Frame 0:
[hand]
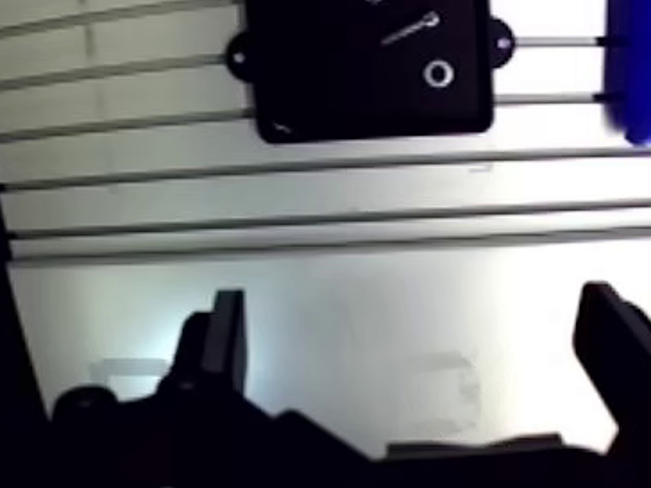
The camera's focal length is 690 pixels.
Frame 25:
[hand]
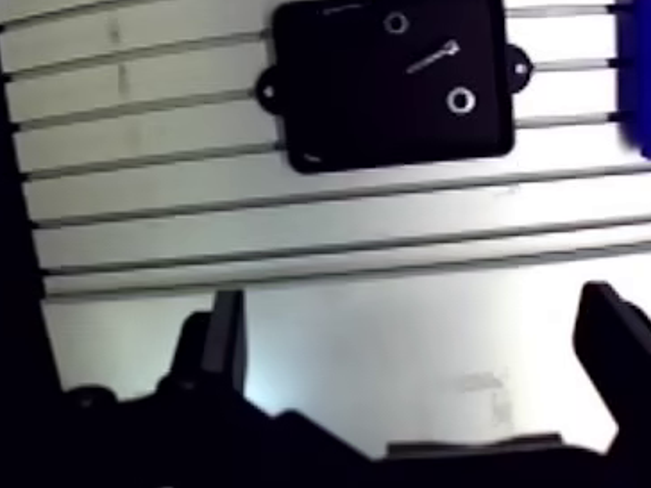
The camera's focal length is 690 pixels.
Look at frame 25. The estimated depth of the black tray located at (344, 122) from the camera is 59.2 centimeters.
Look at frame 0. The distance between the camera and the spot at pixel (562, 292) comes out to 62.4 centimeters.
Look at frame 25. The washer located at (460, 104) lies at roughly 58.5 centimeters from the camera.
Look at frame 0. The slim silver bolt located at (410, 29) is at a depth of 54.1 centimeters.
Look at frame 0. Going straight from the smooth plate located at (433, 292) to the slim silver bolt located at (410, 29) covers 23.7 centimeters.
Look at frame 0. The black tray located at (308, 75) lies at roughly 56.0 centimeters from the camera.
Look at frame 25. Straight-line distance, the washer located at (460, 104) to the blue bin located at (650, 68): 17.7 centimeters.
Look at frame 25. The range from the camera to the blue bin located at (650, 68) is 54.4 centimeters.
